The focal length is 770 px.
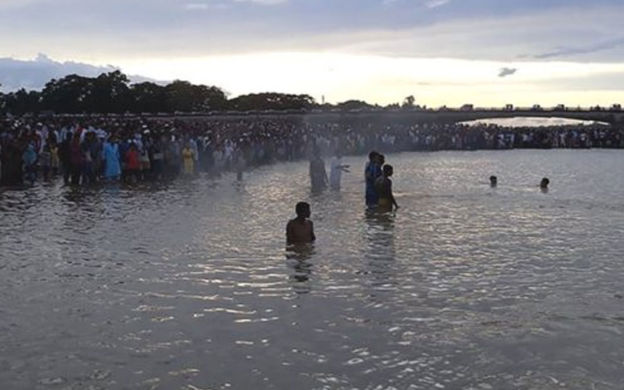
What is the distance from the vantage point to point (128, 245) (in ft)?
44.1

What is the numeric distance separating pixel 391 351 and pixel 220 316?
2.23 meters

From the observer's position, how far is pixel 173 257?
491 inches

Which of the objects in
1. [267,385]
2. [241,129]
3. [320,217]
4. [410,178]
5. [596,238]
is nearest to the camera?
[267,385]

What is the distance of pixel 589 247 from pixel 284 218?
6992 mm

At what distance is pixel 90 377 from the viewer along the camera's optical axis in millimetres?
6747

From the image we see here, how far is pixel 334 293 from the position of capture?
393 inches

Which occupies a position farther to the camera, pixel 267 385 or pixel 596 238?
pixel 596 238

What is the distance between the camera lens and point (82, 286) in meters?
10.3

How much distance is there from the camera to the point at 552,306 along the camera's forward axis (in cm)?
948

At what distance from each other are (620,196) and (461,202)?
22.8 feet

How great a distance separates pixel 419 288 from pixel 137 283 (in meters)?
3.82

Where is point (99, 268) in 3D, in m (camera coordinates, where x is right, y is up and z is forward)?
(-3.16, -1.09, 11.49)

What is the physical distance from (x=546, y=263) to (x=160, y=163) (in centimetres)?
2002

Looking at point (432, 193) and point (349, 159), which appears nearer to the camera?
point (432, 193)

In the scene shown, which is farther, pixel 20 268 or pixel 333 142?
pixel 333 142

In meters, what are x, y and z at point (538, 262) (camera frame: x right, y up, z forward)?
(3.70, -1.11, 12.52)

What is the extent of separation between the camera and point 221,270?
11523 mm

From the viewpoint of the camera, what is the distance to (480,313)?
903cm

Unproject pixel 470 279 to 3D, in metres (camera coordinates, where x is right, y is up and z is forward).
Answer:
(2.28, -1.21, 11.02)

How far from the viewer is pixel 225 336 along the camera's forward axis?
315 inches

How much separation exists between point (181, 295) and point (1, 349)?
2.70 meters

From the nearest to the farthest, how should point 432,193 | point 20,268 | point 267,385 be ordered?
point 267,385
point 20,268
point 432,193
